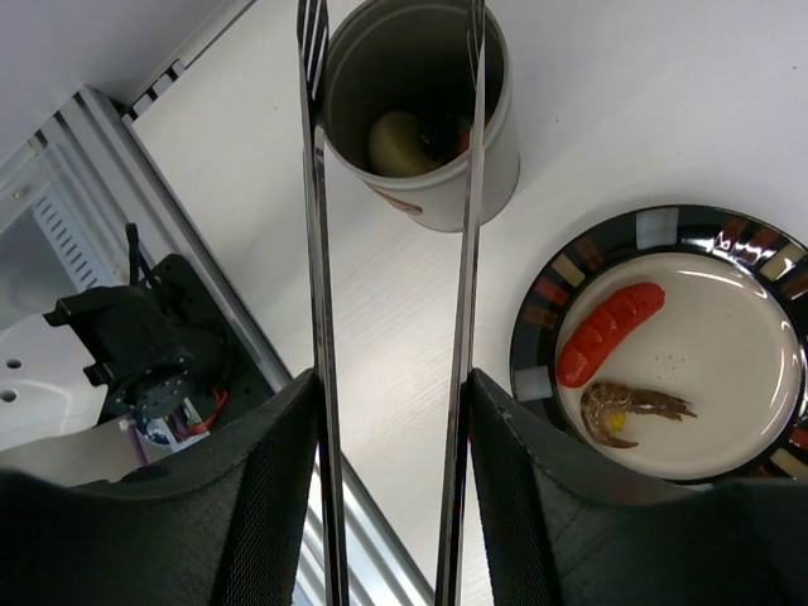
Prompt: If someone wants to set a spoon beside the red sausage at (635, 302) on the same side as the gripper, which side, right or left, in the camera's view should they use?
Response: left

Prompt: Suppose the image is mirrored across its horizontal midline. Is the red sausage then left or right of centre?
Response: right

